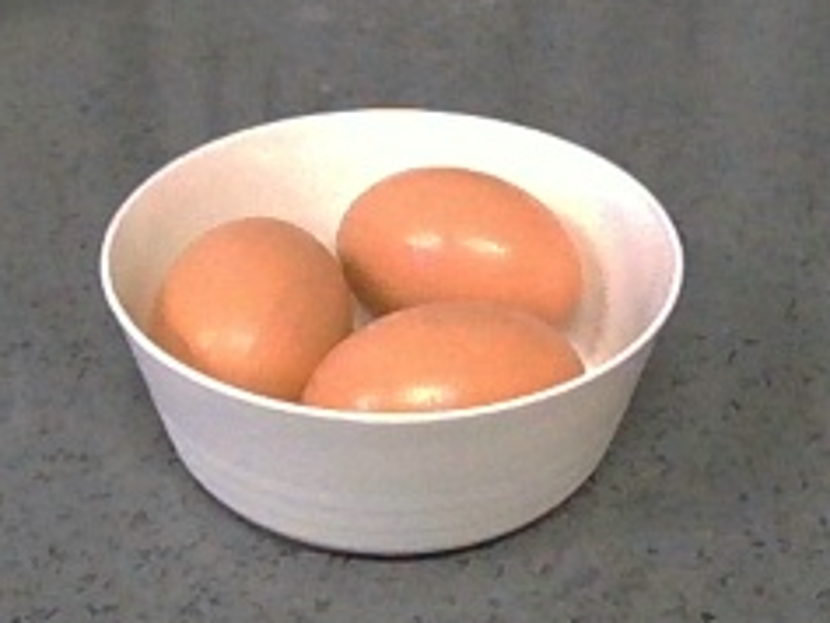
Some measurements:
length the egg at (443, 355) please
Roughly is fine.
5cm

If I'm looking through this camera, how far away is the bowl? Roughly is fine.
25cm

Determine the distance from the egg at (443, 355) to the bowl at (379, 484). Roughly is fine.
3cm

